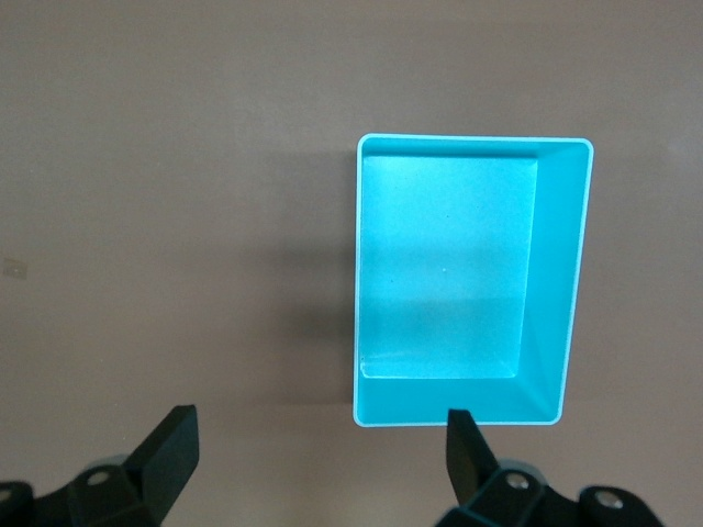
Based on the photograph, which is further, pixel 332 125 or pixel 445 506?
pixel 445 506

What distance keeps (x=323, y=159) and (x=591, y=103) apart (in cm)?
33.8

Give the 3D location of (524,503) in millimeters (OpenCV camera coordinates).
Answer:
(39, 55, 97)

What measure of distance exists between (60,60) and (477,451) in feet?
1.986

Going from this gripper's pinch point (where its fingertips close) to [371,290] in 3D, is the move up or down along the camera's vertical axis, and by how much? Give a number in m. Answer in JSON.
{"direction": "up", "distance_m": 0.027}

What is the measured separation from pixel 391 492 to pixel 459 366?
21.4cm

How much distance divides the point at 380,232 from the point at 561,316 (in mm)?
234

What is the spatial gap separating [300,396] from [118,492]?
19.45 inches

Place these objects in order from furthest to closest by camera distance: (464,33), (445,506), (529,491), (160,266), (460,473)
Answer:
(445,506) > (160,266) > (464,33) > (460,473) > (529,491)

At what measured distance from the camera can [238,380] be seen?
572 mm

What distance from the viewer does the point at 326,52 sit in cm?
50.0

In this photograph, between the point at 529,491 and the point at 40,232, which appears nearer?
the point at 529,491

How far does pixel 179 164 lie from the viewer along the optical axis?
51.8 cm

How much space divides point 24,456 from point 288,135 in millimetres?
568

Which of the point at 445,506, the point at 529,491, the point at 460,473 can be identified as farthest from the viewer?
the point at 445,506

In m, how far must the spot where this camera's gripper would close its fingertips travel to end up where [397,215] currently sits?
0.399

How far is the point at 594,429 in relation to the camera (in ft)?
1.981

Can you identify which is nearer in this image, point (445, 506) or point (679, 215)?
point (679, 215)

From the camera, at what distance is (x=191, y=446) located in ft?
0.478

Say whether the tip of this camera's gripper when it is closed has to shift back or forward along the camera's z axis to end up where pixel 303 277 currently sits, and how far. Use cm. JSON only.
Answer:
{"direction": "forward", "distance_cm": 38.5}

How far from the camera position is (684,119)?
52.8 centimetres

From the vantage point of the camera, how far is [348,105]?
1.681ft

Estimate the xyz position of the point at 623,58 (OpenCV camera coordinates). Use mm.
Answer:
(327, -251, 512)

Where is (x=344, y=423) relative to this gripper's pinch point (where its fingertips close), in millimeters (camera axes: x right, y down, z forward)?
(-3, 160, 425)

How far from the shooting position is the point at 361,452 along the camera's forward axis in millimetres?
598

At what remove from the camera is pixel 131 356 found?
56.1 centimetres

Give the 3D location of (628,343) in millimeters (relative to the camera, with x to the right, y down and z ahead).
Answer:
(379, 108, 581)
